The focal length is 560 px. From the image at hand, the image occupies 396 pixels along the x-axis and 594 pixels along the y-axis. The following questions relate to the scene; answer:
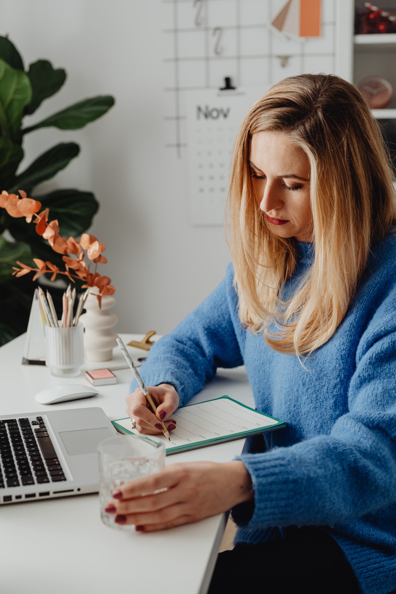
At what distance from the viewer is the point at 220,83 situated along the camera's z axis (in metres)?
2.30

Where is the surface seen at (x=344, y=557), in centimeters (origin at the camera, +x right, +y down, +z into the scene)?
(22, 39, 83)

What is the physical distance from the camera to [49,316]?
4.19 feet

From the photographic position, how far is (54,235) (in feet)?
4.22

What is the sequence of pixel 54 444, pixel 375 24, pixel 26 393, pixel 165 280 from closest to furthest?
1. pixel 54 444
2. pixel 26 393
3. pixel 375 24
4. pixel 165 280

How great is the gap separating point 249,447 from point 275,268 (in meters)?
0.35

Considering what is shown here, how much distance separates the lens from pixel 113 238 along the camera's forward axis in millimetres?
2475

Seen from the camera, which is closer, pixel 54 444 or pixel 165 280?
pixel 54 444

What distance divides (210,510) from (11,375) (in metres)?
0.74

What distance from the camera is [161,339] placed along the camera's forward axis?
1258 millimetres

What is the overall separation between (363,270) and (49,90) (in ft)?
5.63

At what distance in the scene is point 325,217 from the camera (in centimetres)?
93

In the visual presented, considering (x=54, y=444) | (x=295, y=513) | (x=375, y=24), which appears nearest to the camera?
(x=295, y=513)

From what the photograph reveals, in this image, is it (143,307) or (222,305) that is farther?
(143,307)

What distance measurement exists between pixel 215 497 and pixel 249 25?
2.05 m

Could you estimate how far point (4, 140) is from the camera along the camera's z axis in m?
2.07

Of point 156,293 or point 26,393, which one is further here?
point 156,293

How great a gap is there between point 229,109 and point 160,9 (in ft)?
1.59

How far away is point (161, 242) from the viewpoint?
246 centimetres

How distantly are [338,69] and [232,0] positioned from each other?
0.52 metres

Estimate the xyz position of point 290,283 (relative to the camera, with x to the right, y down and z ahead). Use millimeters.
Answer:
(184, -28, 1117)

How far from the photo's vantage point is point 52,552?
0.64 meters

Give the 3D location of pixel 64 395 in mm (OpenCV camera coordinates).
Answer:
(-263, 193, 1100)
